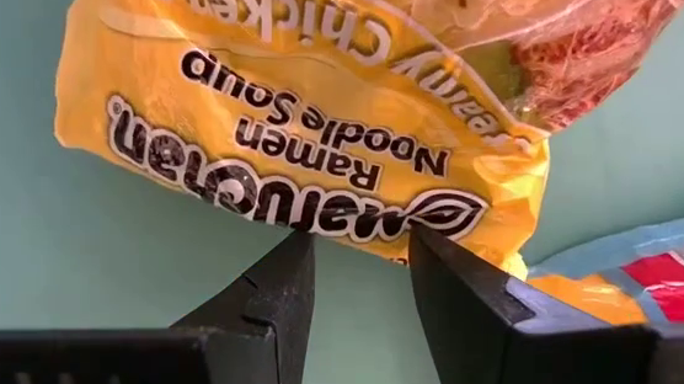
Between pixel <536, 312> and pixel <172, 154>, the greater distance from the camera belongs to pixel <172, 154>.
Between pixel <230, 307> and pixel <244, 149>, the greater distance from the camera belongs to pixel <244, 149>.
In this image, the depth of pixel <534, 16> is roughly 7.2 cm.
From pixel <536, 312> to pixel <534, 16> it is 5.2 cm.
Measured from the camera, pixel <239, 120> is 8.4 cm away.
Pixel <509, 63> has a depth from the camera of 7.7 cm.
